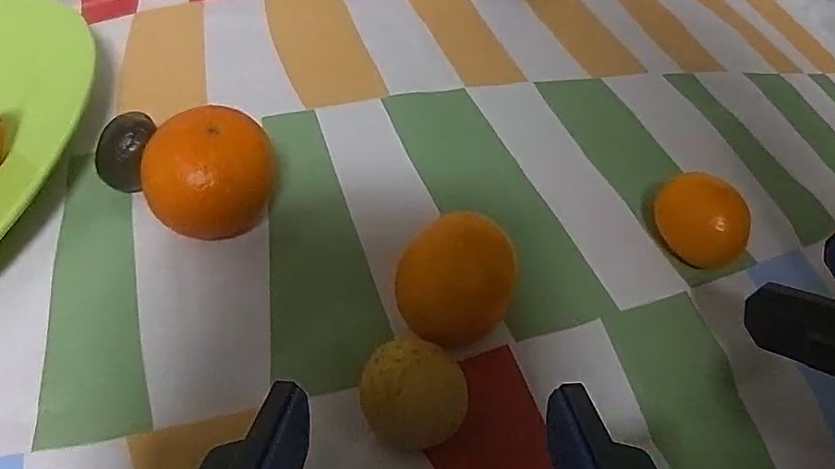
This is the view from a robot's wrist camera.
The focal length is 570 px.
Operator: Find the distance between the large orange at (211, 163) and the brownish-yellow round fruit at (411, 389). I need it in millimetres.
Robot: 82 millimetres
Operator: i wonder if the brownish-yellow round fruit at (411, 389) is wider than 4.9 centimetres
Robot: no
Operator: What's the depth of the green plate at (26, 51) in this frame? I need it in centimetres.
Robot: 19.9 centimetres
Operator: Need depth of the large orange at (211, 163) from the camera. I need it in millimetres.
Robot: 148 millimetres
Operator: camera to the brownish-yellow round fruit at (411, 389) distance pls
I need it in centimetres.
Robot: 12.5 centimetres
